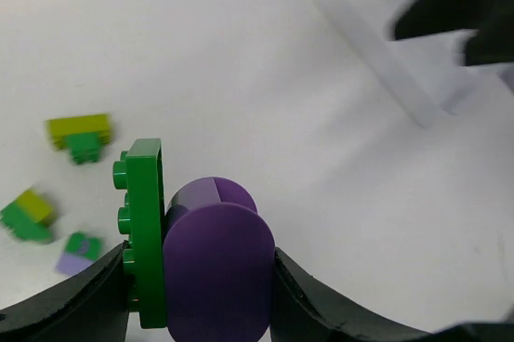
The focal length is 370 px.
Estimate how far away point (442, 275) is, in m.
0.48
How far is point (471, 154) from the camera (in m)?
0.55
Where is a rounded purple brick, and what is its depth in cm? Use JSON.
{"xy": [219, 244], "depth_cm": 12.1}
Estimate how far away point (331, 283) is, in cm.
43.6
